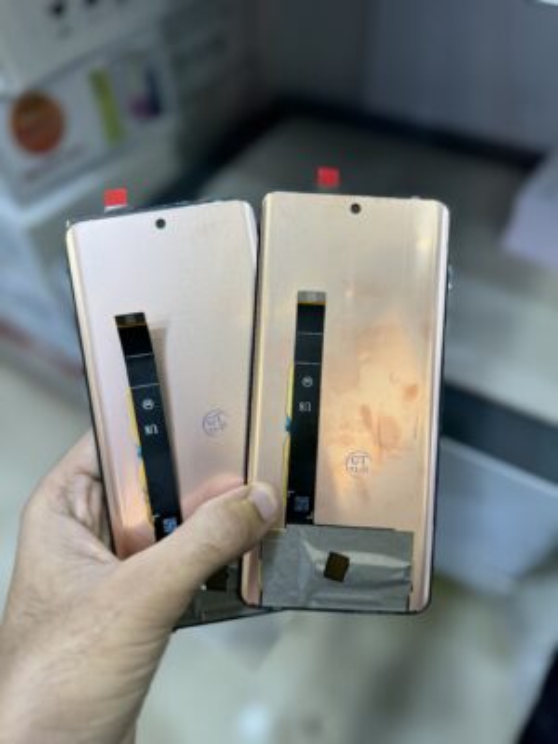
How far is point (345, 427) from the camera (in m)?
0.20
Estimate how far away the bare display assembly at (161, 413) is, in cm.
19.9
